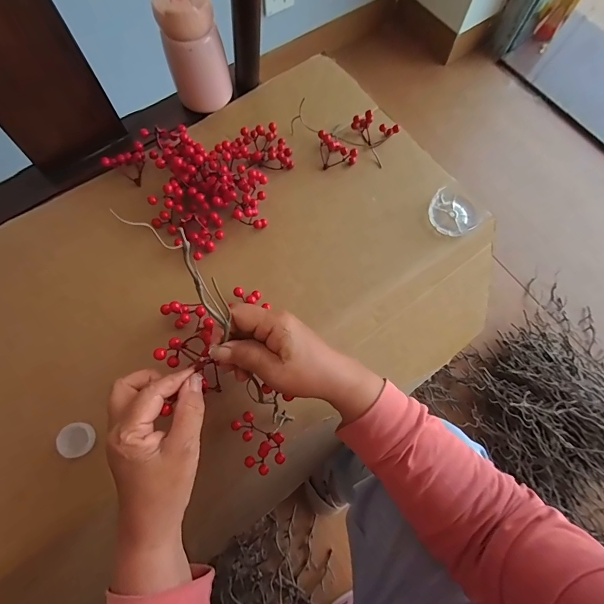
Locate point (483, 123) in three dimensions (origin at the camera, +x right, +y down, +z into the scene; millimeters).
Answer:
(483, -475, 949)

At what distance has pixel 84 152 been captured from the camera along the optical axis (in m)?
0.475

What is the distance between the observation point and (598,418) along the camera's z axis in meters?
0.681

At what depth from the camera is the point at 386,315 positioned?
1.471 feet

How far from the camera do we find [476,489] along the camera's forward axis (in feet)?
0.941

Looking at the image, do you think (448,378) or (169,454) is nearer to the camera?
(169,454)

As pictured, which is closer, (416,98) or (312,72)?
(312,72)

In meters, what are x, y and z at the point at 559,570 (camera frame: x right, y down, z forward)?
(0.169, 0.175, 0.233)

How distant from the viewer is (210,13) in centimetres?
41.2

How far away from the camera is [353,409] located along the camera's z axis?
296mm

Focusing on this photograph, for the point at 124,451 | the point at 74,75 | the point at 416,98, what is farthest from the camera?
the point at 416,98

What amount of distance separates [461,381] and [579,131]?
835 millimetres

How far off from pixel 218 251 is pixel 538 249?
86.5 centimetres

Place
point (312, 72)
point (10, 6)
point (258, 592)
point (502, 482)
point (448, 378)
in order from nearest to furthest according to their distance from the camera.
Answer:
point (502, 482)
point (10, 6)
point (312, 72)
point (258, 592)
point (448, 378)

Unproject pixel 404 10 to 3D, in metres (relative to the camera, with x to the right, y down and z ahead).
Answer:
(0.312, -0.887, 1.084)

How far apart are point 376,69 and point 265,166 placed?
92.0 cm

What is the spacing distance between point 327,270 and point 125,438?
0.268m

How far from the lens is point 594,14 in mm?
1216

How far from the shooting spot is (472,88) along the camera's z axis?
100.2 centimetres

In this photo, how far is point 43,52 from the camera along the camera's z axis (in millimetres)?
388

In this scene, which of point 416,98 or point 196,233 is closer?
point 196,233

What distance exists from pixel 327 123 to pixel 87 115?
309mm

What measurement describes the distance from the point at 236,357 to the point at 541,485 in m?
0.724
